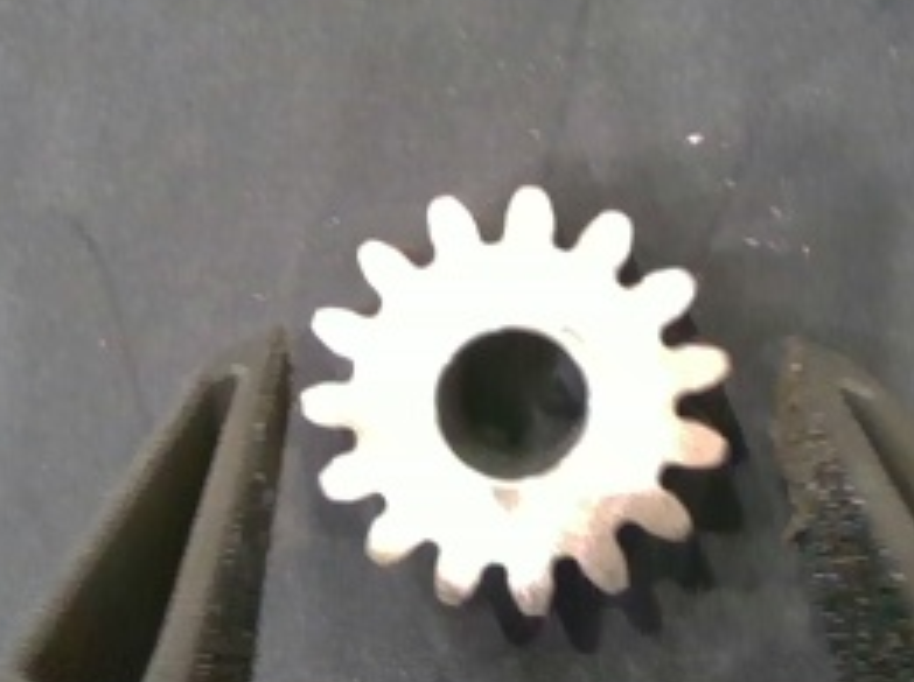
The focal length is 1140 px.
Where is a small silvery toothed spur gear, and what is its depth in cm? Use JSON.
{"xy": [523, 407], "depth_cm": 13.6}
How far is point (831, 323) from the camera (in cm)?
13.2
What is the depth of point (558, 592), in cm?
13.9
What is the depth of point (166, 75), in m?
0.14
